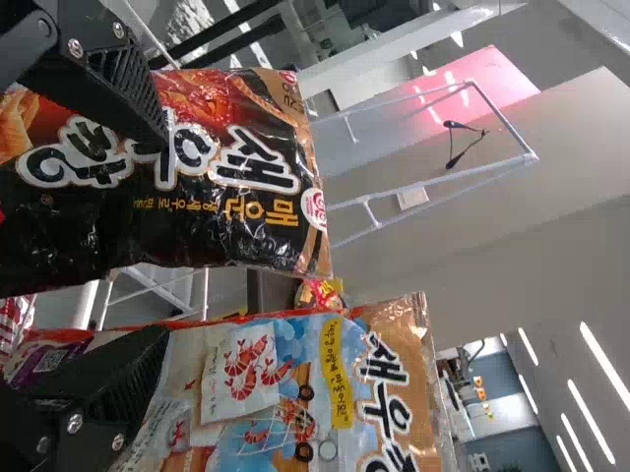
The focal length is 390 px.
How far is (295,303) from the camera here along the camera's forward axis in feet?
3.57

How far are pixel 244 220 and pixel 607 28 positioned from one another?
213 mm

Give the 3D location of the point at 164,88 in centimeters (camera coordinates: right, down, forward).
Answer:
(-8.6, -8.1, 21.4)

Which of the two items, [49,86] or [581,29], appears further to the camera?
[581,29]

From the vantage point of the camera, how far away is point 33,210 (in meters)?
0.18

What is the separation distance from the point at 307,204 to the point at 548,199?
137.3cm

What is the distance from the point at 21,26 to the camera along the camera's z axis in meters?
0.09

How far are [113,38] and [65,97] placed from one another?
0.03m

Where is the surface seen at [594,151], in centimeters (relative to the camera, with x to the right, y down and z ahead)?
(95.6, -28.6, 133.8)

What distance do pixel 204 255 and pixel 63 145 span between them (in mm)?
86

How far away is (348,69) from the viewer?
0.28m

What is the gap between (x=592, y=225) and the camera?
128.3 centimetres

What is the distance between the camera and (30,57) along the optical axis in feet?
0.30

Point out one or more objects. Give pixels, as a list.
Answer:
- gold-and-blue bag (266,374)

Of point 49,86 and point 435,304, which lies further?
point 435,304

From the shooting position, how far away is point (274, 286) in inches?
40.45

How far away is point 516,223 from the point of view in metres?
1.33

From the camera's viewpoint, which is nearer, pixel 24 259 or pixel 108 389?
pixel 108 389
